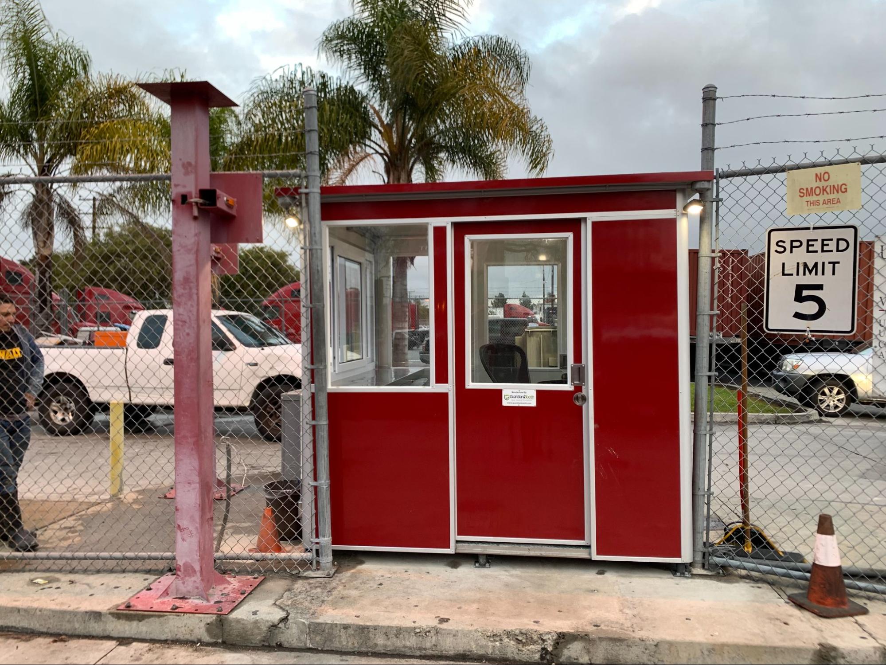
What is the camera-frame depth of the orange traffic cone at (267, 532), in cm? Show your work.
Opposite edges: (268, 505), (268, 552)
Real size parallel to the image plane ≈ 33.9 cm
Size in pixels = 552 − 505 = 47 px
Focal length ≈ 670 px
Distance = focal length × real size / size in pixels = 670 × 33.9 / 47 = 483.3 cm
